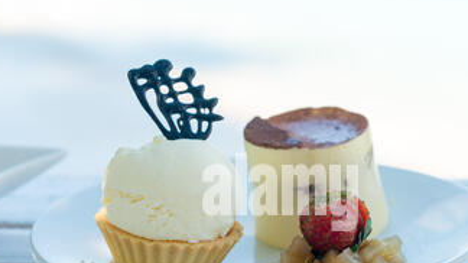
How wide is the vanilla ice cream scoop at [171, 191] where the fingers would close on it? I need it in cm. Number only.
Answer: 6.3
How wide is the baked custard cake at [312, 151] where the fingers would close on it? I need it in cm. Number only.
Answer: 6.6
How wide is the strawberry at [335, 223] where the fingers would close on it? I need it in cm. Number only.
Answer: 3.3
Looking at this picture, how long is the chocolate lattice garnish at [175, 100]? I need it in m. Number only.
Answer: 0.049
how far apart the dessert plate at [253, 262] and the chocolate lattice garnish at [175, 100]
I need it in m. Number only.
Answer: 0.094
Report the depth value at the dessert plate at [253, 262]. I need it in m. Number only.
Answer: 0.707
